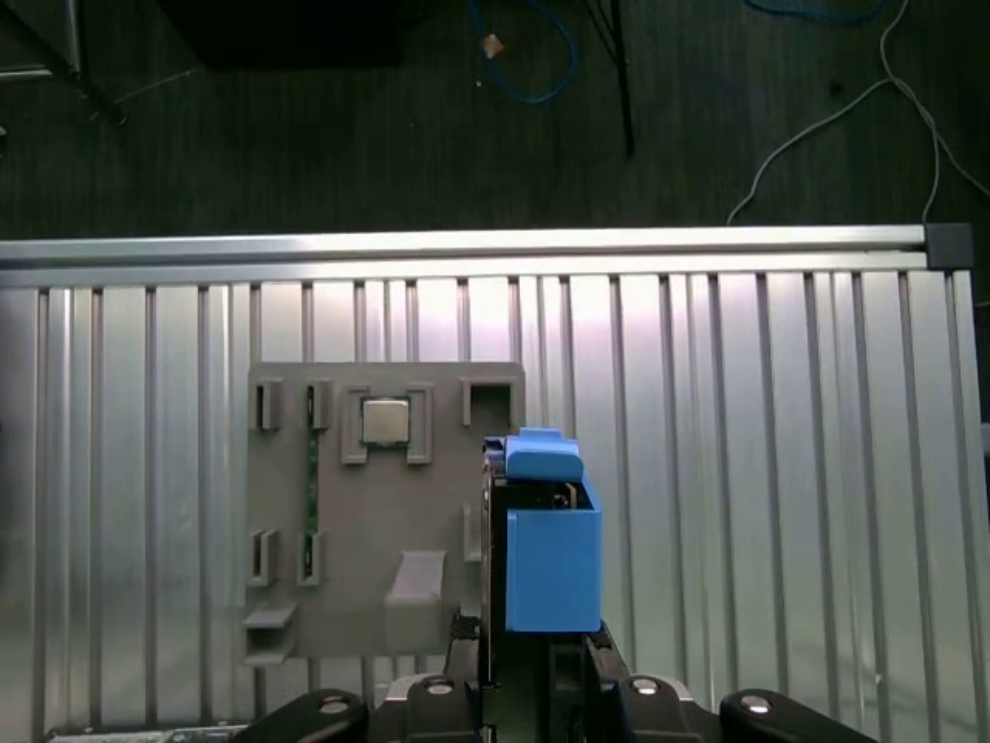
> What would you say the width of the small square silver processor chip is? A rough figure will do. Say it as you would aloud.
three centimetres
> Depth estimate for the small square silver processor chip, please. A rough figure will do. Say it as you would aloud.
forty-four centimetres
